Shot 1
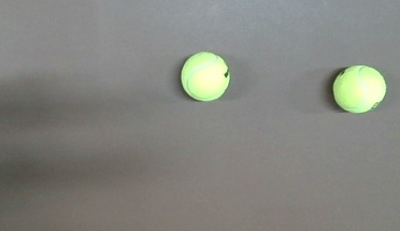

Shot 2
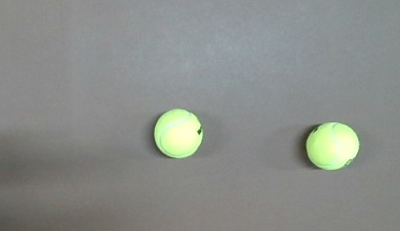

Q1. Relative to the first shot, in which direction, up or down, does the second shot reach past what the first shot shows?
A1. up

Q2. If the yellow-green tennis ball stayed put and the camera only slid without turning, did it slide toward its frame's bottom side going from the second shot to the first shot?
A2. yes

